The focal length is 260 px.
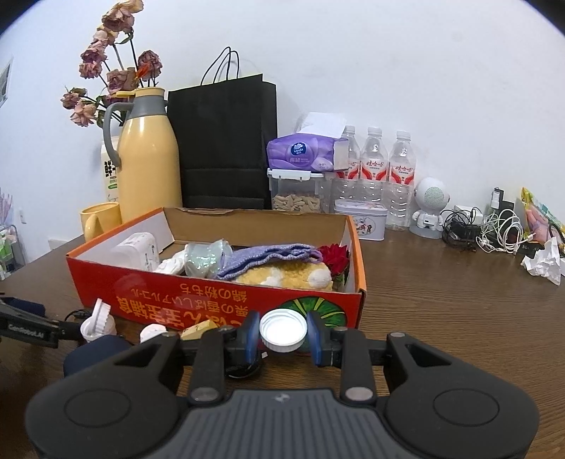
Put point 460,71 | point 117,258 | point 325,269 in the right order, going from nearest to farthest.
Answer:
point 325,269
point 117,258
point 460,71

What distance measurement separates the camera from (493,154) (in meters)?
0.47

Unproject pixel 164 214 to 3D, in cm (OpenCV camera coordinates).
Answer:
(-21.6, -7.4, 44.1)

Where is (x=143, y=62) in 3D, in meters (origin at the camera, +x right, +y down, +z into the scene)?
(-0.300, -0.414, 0.391)

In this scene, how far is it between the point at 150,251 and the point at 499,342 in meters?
0.44

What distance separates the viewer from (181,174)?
1.852 ft

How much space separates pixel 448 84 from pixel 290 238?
1.781 feet

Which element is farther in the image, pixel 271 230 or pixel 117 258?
pixel 271 230

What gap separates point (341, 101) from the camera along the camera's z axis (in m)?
0.53

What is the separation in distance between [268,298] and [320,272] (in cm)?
6.9

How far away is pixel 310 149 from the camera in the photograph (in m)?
0.45

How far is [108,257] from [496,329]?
512 mm

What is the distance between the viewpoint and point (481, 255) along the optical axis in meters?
0.44

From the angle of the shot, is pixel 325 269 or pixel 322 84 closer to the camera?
pixel 325 269

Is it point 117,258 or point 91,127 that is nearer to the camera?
point 117,258

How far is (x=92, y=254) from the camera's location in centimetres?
27.8

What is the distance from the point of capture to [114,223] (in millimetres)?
469

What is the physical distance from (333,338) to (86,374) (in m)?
0.09

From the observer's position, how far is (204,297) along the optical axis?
209 mm

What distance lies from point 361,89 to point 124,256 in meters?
0.58

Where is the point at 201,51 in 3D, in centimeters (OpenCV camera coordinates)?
(-22.4, -55.5, 52.9)

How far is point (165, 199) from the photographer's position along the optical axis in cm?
47.3

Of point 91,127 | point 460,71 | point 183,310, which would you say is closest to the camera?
point 183,310
